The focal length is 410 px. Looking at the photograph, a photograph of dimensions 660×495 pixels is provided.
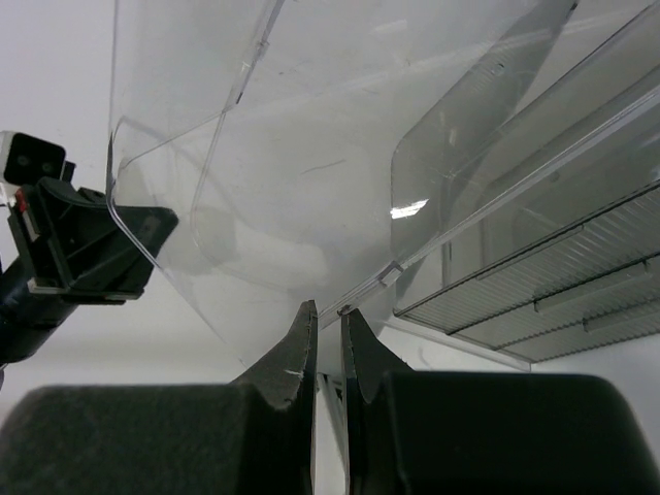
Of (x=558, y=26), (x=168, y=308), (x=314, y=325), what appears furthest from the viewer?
(x=168, y=308)

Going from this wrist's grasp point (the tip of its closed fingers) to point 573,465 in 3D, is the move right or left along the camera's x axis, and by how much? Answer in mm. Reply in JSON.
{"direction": "right", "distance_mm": 20}

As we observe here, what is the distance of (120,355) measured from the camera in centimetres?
67.1

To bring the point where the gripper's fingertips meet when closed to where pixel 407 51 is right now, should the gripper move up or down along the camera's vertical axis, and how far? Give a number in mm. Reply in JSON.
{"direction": "up", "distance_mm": 128}

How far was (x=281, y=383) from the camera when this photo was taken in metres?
0.078

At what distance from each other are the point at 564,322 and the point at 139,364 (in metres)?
0.654

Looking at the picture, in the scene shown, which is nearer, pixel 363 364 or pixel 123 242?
pixel 363 364

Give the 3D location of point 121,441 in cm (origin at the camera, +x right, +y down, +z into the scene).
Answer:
(-1.7, 1.5, 3.1)

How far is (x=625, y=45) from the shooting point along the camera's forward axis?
0.609 feet

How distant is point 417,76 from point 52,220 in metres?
0.261

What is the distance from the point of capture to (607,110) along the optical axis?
0.681 ft

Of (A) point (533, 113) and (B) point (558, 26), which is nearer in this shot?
(B) point (558, 26)

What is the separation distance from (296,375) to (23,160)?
34.6cm

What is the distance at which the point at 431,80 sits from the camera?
22.1 cm

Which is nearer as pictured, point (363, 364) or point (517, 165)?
point (363, 364)

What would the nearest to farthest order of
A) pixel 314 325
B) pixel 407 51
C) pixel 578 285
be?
pixel 314 325
pixel 407 51
pixel 578 285

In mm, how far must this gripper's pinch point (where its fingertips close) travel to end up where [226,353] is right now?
610

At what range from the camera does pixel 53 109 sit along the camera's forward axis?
582 mm

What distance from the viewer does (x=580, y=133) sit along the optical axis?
220mm

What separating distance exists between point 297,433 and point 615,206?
18.4 centimetres

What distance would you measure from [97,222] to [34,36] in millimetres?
463

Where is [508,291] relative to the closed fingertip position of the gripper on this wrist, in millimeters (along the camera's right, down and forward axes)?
(109, 2, 101)

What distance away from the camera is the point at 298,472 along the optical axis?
0.200ft

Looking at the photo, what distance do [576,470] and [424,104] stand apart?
229 millimetres

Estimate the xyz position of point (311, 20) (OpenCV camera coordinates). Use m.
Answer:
(-0.012, -0.124, 0.217)

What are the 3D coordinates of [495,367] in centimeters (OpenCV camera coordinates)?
(15.7, 11.5, 39.4)

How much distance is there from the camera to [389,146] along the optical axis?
0.259 m
